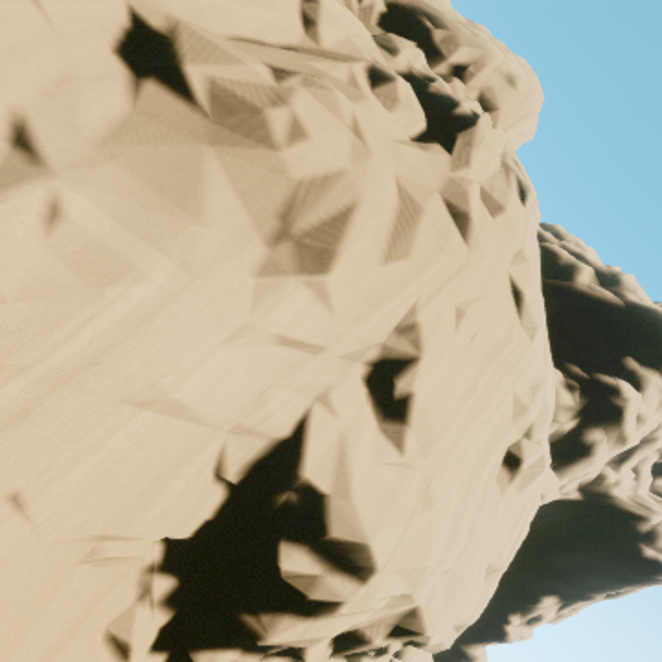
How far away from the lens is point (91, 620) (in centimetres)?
839

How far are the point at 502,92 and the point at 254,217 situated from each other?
17.0m

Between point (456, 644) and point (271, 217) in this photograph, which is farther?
point (456, 644)

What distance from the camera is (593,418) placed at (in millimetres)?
28941

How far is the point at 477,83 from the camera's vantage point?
21.3 m

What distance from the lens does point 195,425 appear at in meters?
8.33

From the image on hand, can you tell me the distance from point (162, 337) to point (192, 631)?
5713 mm

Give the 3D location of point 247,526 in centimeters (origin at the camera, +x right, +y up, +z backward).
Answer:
(-139, -334, -970)

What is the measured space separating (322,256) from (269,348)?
4.90ft

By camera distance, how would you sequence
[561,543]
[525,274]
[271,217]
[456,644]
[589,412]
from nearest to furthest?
[271,217], [525,274], [589,412], [561,543], [456,644]

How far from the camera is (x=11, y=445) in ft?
20.3

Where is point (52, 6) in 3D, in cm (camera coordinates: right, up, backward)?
(-343, 397, -829)

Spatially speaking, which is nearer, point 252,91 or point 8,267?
point 8,267

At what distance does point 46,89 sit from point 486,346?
8.82 metres

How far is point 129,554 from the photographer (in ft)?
27.2

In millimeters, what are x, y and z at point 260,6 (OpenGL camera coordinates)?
(-1262, 6020, -12217)

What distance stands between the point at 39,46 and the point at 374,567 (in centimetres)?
891

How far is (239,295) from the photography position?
24.3 ft

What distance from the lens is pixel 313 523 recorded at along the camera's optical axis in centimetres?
982

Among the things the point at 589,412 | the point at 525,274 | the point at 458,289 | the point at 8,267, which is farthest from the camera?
the point at 589,412

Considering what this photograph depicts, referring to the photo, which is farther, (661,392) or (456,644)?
(456,644)

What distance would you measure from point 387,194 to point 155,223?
14.8 feet

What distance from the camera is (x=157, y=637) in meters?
9.11
